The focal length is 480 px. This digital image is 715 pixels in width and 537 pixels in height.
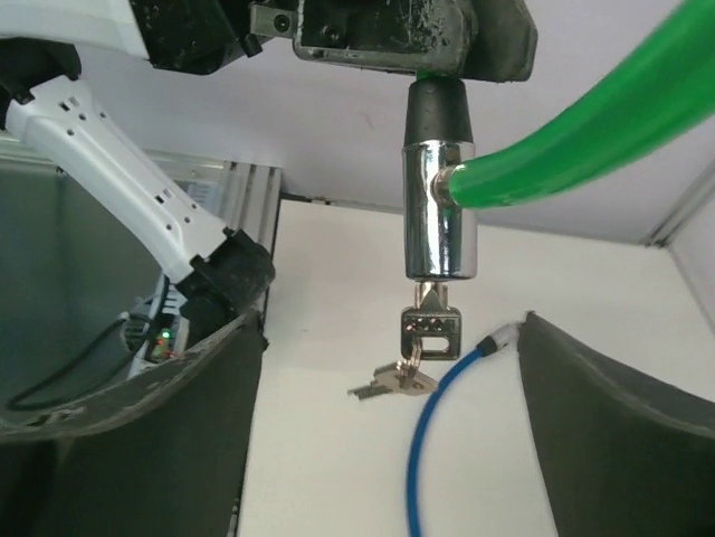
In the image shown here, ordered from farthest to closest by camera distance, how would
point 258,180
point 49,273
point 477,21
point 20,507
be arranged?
1. point 258,180
2. point 49,273
3. point 477,21
4. point 20,507

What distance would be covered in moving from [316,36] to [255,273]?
34.9 centimetres

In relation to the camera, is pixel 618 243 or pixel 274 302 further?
pixel 618 243

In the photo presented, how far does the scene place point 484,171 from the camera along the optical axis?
0.098 meters

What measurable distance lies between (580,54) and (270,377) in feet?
1.919

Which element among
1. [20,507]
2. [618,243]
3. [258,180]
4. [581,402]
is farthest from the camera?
[618,243]

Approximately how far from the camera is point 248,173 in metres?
0.770

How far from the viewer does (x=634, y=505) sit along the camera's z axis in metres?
0.075

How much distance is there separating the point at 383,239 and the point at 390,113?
0.613ft

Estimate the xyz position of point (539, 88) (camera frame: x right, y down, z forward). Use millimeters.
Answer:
(262, -259, 675)

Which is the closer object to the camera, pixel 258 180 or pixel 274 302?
pixel 274 302

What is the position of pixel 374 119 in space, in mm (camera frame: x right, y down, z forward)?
(27, -222, 719)

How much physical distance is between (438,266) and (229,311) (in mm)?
374

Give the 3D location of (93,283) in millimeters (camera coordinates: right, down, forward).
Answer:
(-315, 18, 602)

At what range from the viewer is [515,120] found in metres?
0.713

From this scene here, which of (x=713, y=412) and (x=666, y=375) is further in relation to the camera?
(x=666, y=375)

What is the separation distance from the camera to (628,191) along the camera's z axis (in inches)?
32.11

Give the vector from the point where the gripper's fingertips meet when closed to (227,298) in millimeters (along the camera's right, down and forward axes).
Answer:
(-133, 11, 317)

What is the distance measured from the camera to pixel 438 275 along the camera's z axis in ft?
0.443

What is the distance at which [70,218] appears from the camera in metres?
0.659

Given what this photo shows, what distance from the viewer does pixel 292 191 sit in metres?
0.828

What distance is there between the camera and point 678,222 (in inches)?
33.13

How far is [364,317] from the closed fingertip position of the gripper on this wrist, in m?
0.491

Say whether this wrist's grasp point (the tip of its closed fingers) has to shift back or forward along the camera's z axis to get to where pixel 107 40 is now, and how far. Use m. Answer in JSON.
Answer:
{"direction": "forward", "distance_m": 0.166}

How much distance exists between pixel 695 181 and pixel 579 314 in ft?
1.151

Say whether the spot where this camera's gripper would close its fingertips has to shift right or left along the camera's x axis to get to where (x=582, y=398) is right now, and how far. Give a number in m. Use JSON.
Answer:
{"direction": "right", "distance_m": 0.035}

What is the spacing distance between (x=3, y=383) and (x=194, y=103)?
420 millimetres
